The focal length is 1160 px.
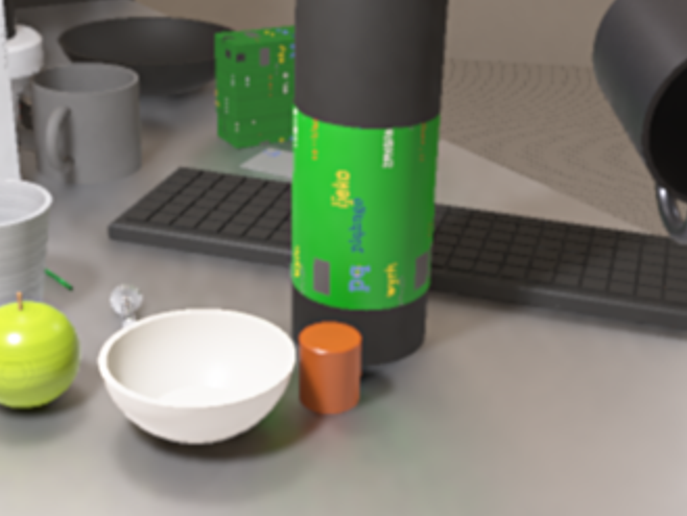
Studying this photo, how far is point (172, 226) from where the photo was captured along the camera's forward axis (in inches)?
34.26

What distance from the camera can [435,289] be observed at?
32.11 inches

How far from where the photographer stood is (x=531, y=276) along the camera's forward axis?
2.640ft

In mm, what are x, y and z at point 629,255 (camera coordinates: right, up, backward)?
(211, 2, -842)

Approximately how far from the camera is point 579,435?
656 millimetres

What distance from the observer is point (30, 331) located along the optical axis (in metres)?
0.645

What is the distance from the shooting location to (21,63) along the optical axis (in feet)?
4.018

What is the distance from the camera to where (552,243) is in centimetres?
85.7

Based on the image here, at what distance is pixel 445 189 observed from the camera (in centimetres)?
99.5

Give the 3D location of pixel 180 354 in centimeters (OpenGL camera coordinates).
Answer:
(-9.6, -5.7, -69.1)

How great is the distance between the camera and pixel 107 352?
0.648 m
